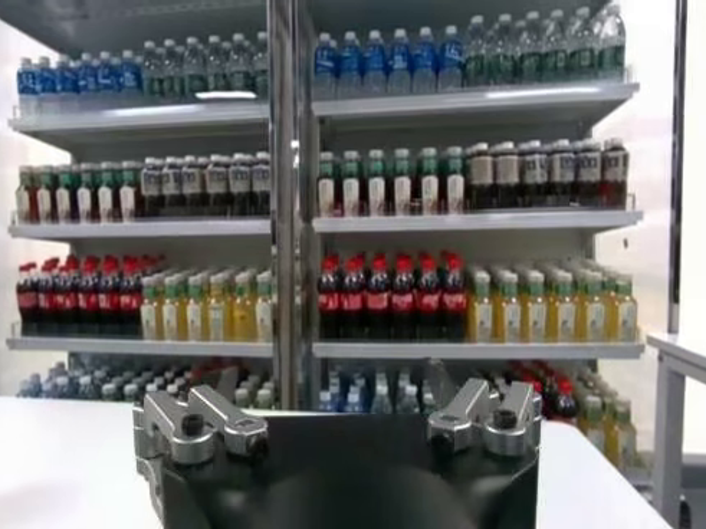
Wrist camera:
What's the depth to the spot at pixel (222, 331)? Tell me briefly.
Along the camera's viewing axis, the spot at pixel (222, 331) is 1385 mm out.

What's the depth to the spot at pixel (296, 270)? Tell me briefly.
Along the camera's viewing axis, the spot at pixel (296, 270) is 1263 mm out.

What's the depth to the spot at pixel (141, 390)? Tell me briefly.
Along the camera's viewing axis, the spot at pixel (141, 390) is 1438 mm out.

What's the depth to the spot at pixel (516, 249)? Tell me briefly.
Along the camera's viewing axis, the spot at pixel (516, 249) is 1641 mm out.

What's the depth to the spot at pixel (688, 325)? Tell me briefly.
Along the camera's viewing axis, the spot at pixel (688, 325) is 1819 mm out.

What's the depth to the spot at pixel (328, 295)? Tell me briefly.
Along the camera's viewing axis, the spot at pixel (328, 295) is 1357 mm out.

